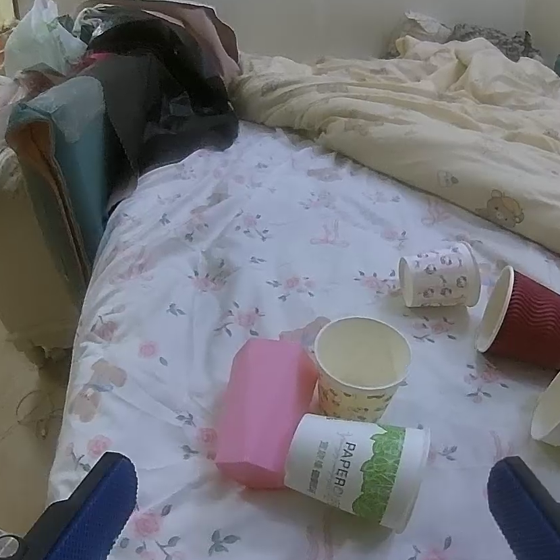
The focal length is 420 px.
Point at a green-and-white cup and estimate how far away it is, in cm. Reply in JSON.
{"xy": [357, 471], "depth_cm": 23.4}
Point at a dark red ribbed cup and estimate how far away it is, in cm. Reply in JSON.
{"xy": [545, 329], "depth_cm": 32.9}
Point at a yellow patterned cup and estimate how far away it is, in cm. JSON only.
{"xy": [361, 371], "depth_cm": 28.0}
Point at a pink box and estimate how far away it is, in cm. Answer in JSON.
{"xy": [264, 420], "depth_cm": 26.7}
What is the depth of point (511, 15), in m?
1.184
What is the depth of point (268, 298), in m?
0.426
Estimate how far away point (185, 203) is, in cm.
54.0
